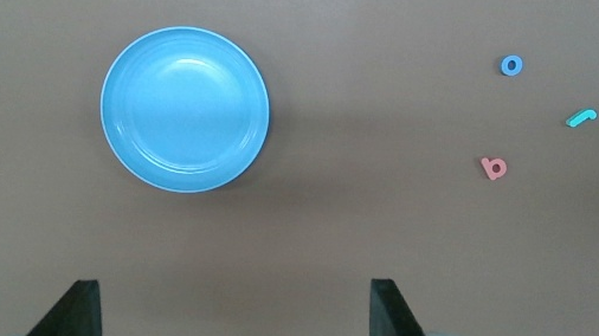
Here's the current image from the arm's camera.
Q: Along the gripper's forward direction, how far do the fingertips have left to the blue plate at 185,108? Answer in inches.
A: Roughly 15.5 in.
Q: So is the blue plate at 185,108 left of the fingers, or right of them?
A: Left, as far as I can tell.
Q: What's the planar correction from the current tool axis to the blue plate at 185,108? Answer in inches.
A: Move the gripper 3.4 in to the left and 1.5 in up.
